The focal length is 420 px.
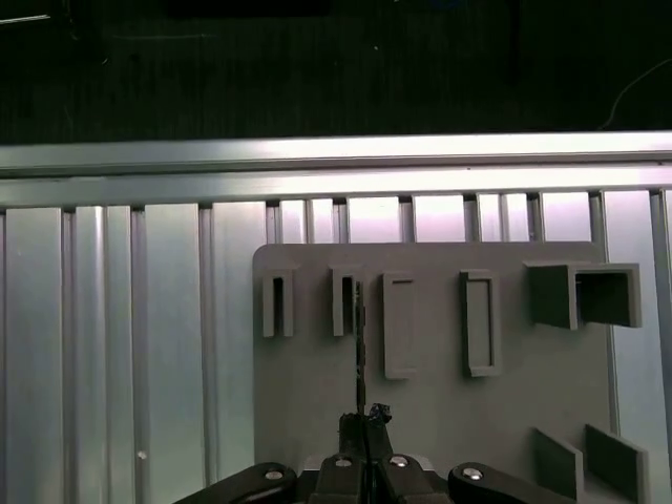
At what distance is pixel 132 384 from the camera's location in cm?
23.6

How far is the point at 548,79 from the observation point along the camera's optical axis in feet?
3.619

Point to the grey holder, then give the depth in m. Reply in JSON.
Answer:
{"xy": [441, 419], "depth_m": 0.236}

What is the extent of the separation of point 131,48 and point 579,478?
124.9 cm

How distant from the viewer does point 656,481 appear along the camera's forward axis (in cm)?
24.6

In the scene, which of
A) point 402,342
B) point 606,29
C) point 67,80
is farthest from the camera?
point 606,29

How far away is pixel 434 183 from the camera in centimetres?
24.9

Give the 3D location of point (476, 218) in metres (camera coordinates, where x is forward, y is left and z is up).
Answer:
(0.251, -0.085, 0.023)

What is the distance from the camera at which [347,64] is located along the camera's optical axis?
107.6 centimetres

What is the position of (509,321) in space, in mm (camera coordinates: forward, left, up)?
(241, -102, -37)

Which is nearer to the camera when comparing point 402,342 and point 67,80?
point 402,342

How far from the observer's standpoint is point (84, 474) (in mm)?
232

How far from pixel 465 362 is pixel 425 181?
108 millimetres

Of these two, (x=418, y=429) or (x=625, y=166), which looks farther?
(x=625, y=166)

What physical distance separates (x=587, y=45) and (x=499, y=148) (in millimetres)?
1163

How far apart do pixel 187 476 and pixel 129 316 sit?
0.317 ft

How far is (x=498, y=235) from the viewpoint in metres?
0.248

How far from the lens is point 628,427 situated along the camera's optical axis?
247mm
